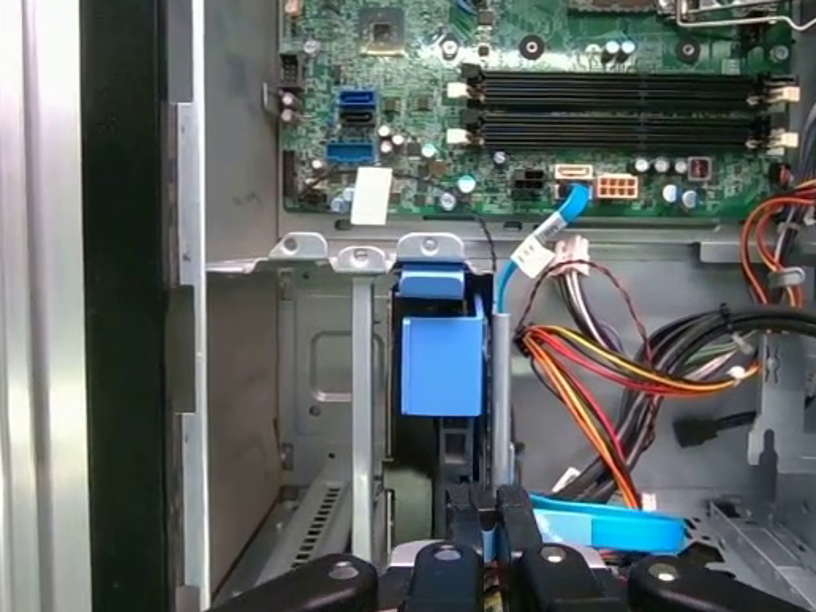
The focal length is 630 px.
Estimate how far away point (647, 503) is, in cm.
31.9
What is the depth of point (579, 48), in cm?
30.1
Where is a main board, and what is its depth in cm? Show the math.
Pixel: (481, 41)
Opposite edges: (280, 48), (791, 51)
Apparent size = sqrt((791 - 280)**2 + (51 - 48)**2) = 511 px
True size ~ 24.6 cm
Distance from the camera = focal length * true size / apparent size = 630 * 24.6 / 511 = 30.3 cm
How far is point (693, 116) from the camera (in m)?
0.297
